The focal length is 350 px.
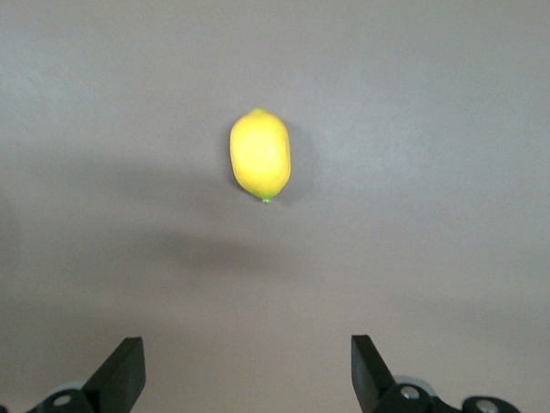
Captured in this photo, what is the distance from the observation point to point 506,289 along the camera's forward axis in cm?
39.3

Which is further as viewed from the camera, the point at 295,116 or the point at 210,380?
the point at 210,380

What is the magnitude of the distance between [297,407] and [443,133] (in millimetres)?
356

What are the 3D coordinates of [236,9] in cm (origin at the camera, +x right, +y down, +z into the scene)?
(-4.0, -20.2, 36.2)

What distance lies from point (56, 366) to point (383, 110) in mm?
484

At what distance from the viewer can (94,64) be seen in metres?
0.373

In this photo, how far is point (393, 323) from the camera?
0.401 metres

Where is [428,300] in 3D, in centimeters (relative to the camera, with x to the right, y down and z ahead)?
(17.4, 10.6, 39.7)

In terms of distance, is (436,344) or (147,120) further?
(436,344)

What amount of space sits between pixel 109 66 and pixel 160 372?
1.158 ft

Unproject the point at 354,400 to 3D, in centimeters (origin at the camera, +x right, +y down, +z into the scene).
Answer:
(9.5, 23.2, 41.5)

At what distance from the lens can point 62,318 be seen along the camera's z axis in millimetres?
410

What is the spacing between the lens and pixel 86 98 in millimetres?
377

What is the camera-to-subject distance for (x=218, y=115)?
0.376m

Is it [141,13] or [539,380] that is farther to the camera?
[539,380]

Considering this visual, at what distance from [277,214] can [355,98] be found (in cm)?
14.8

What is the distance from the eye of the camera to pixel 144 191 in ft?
1.276

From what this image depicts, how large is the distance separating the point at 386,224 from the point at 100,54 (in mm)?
357

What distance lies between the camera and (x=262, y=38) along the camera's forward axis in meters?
0.365

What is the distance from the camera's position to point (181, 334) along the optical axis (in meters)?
0.409

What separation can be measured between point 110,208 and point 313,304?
25.4 centimetres
